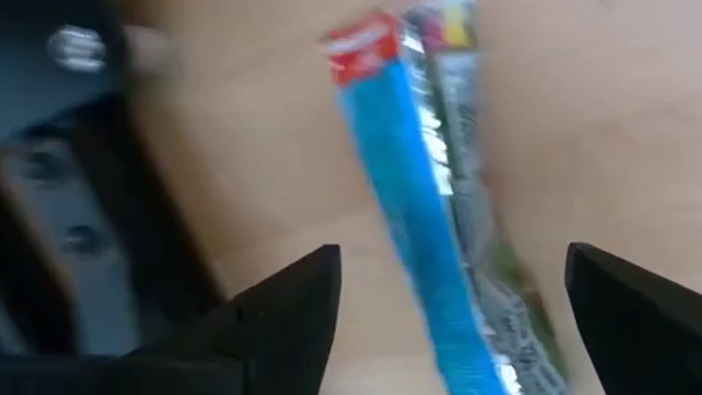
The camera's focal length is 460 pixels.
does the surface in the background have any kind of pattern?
it has a faint, pale wood-like look with soft bands.
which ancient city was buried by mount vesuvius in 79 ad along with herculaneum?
pompeii
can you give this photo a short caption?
open gripper above a shiny wrapped bar
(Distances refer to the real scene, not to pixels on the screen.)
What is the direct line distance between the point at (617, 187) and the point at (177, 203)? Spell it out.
five inches
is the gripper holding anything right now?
no, nothing
